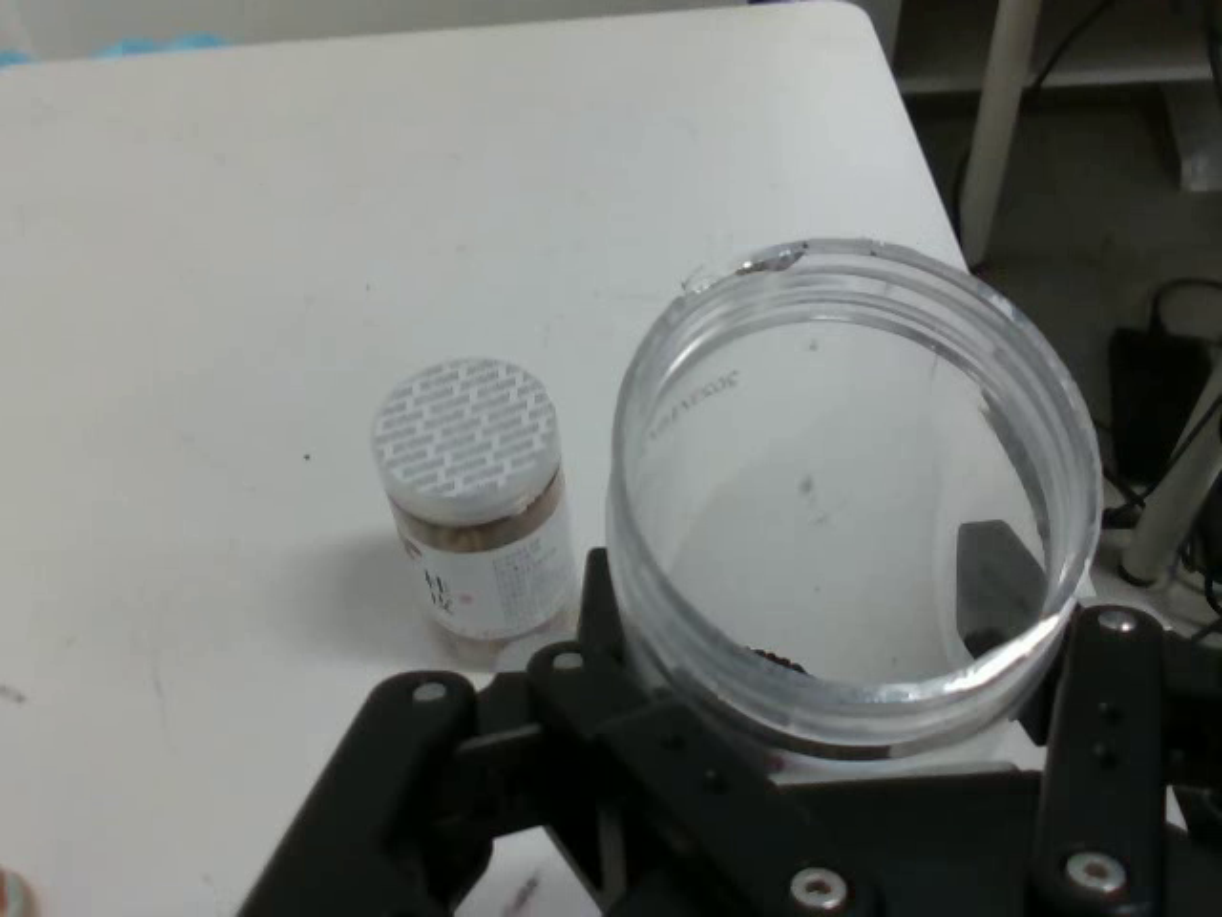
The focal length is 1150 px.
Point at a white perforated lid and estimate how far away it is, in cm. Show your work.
Location: (464, 430)
Opposite edges: (373, 442), (558, 442)
Apparent span = 558 − 373 = 185 px
Physical span ≈ 6.2 cm
Depth = focal length × physical span / apparent span = 1150 × 6.2 / 185 = 38.5 cm
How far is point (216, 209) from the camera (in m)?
0.664
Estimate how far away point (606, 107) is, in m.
0.710
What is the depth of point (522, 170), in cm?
67.4
